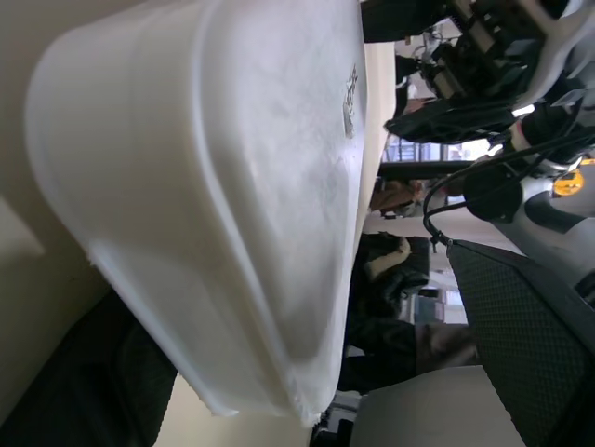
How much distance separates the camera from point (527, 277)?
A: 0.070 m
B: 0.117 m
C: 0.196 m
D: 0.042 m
A: 0.070 m
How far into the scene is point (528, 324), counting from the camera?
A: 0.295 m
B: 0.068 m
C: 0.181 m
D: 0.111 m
B: 0.068 m
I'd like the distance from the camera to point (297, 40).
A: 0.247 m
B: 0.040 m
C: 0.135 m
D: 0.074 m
D: 0.074 m
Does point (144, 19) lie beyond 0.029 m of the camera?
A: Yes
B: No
A: Yes
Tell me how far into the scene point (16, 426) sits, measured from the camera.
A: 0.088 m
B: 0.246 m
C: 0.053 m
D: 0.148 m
C: 0.053 m
